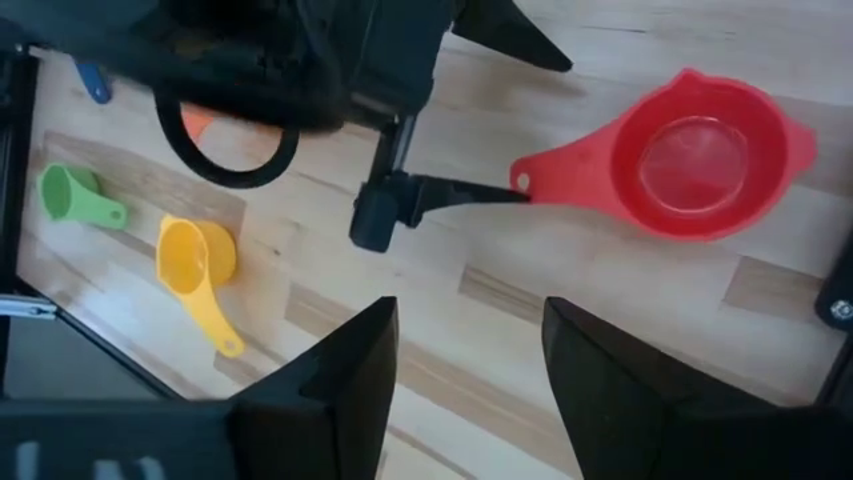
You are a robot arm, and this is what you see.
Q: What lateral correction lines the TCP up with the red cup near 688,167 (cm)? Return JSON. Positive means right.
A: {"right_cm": 13.4}
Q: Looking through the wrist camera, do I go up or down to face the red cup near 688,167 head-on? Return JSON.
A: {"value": "up"}
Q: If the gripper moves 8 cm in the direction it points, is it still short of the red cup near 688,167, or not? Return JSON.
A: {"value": true}
